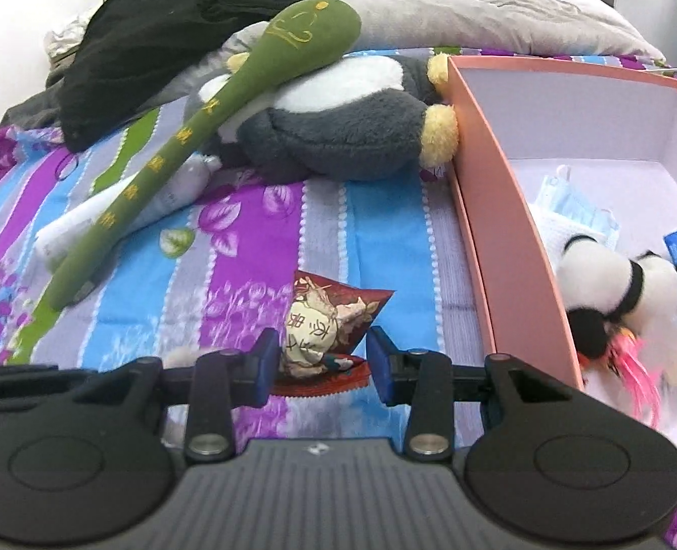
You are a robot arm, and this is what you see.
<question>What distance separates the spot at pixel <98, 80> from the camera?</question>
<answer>Approx. 45.1 cm.</answer>
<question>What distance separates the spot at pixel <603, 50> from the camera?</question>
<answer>Approx. 47.9 cm.</answer>
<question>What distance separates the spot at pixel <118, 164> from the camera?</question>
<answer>Approx. 45.0 cm.</answer>
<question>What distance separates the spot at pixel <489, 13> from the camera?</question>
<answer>Approx. 46.7 cm.</answer>
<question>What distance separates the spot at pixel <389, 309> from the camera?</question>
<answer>Approx. 27.6 cm.</answer>
